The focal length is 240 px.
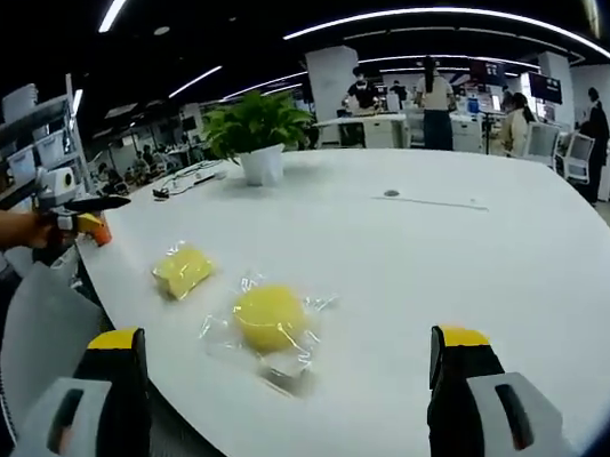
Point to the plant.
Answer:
[256, 133]

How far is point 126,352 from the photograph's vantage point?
6.7 centimetres

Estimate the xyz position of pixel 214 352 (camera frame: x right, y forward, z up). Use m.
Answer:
(-0.106, 0.246, -0.150)

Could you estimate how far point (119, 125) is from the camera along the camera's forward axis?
4.392 meters

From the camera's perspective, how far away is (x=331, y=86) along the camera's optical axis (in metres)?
4.784

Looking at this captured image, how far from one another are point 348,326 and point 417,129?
3.123 m

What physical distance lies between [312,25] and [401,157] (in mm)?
3766

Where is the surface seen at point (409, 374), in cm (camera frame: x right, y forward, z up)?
(10.4, 18.7, -14.1)

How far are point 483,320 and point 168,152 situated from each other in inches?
251.30

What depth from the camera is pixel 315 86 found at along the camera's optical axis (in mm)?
4909

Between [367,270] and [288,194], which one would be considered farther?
[288,194]

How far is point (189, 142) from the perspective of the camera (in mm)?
5032

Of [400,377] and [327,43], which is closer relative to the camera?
[400,377]

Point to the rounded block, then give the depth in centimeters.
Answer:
(270, 317), 24.3 centimeters

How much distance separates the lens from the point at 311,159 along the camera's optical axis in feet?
3.459

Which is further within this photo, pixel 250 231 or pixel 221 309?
pixel 250 231

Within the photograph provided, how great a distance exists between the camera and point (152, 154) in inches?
194.07

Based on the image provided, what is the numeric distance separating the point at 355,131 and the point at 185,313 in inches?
146.17

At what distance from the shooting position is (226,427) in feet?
0.522
